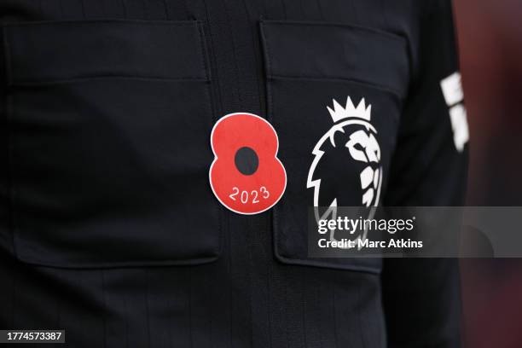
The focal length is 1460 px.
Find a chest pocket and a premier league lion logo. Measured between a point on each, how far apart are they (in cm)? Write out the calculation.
Chest pocket: at (331, 124), depth: about 87.4 cm
Premier league lion logo: at (346, 162), depth: about 88.0 cm
Offset across the image: about 2.5 cm
Depth offset = 88.0 - 87.4 = 0.6 cm
Total distance = sqrt(offset across the image^2 + depth offset^2) = sqrt(2.5^2 + 0.6^2) = 2.6 cm
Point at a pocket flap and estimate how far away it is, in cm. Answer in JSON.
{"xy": [334, 53], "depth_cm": 88.6}
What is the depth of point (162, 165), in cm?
81.5
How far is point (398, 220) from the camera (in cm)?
98.3
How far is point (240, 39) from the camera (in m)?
0.850
